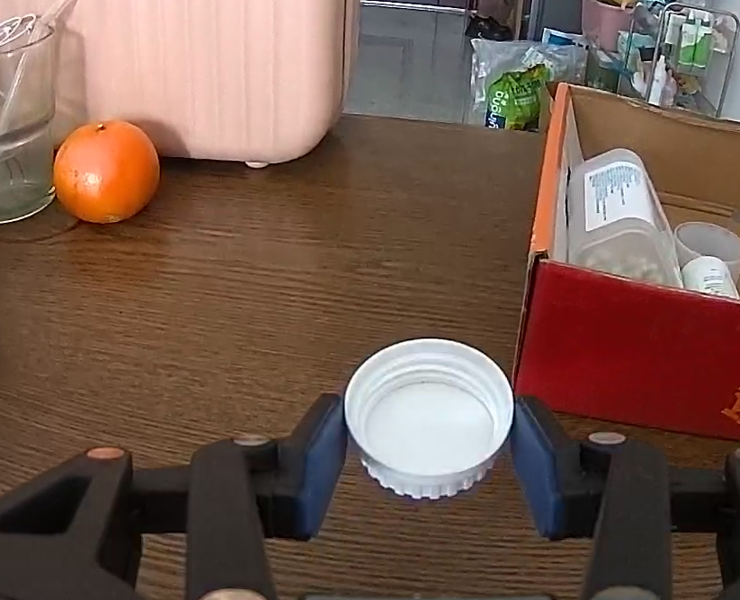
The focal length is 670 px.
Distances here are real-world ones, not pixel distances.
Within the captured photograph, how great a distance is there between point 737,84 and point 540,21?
1267mm

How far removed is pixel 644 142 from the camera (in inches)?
15.79

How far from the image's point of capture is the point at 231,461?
0.325 feet

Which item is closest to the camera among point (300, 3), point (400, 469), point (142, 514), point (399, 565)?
point (142, 514)

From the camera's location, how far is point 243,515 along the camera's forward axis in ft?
0.272

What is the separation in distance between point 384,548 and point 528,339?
9.2 cm

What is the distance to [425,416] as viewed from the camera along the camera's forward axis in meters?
0.149

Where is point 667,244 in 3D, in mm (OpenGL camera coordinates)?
(127, 22, -268)

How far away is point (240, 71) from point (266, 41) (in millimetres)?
25

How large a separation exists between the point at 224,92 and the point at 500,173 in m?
0.189

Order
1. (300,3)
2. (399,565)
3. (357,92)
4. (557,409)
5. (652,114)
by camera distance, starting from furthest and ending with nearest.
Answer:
(357,92) > (652,114) > (300,3) > (557,409) > (399,565)

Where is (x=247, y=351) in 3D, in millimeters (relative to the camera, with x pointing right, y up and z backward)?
(-53, -23, -289)

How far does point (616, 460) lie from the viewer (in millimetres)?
96

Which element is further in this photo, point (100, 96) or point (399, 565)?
point (100, 96)

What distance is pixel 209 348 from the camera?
0.288m

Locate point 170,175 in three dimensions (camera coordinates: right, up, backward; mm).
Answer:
(-132, 79, -422)

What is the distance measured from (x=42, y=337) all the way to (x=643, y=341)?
256 millimetres

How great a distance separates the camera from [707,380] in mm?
228

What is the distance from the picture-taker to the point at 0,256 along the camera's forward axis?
0.339 meters

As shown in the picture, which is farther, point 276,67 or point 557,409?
point 276,67

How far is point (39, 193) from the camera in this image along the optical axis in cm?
37.3

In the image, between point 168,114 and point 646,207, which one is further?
point 168,114

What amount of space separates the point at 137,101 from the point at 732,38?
1851mm
